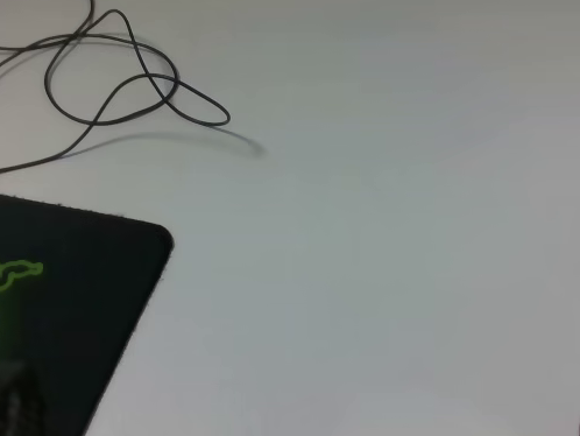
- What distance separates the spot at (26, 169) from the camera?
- Around 50.2 centimeters.
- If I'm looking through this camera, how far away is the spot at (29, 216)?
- It's roughly 47.3 centimeters from the lens.
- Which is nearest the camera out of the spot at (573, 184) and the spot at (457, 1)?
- The spot at (573, 184) is nearer the lens.
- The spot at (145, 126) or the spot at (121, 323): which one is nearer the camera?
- The closer one is the spot at (121, 323).
